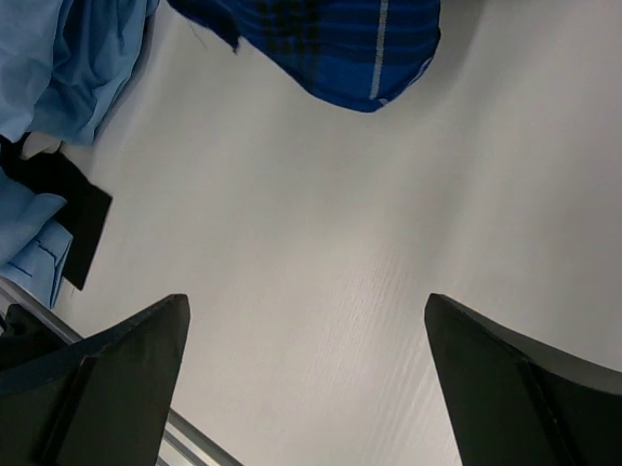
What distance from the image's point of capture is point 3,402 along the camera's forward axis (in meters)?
0.06

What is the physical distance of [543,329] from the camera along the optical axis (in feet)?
0.89

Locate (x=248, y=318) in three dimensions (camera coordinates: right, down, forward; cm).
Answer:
(-5.8, 7.9, 38.8)

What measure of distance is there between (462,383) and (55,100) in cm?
56.3

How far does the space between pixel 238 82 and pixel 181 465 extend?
0.39m

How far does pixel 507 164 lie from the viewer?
293 mm

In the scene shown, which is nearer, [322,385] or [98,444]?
[98,444]

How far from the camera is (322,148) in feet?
1.21

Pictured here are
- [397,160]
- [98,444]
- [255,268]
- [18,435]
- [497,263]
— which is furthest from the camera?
[255,268]

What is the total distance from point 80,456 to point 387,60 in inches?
9.63

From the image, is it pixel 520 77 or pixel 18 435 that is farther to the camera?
pixel 520 77

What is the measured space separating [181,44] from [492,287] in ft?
1.33

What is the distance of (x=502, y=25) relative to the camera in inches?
12.01

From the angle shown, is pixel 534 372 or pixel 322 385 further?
pixel 322 385

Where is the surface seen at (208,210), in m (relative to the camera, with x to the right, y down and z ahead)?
(-0.103, -0.023, 0.426)

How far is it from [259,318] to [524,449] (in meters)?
0.32

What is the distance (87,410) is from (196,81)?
1.404 ft

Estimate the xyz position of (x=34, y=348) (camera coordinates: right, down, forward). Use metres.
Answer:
(-0.343, 0.143, 0.514)

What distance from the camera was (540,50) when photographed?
11.46 inches

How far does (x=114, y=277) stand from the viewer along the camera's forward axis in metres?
0.49

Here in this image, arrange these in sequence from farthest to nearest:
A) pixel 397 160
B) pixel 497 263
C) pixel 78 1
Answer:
pixel 78 1 > pixel 397 160 > pixel 497 263

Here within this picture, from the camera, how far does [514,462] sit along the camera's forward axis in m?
0.09

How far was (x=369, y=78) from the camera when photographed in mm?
263
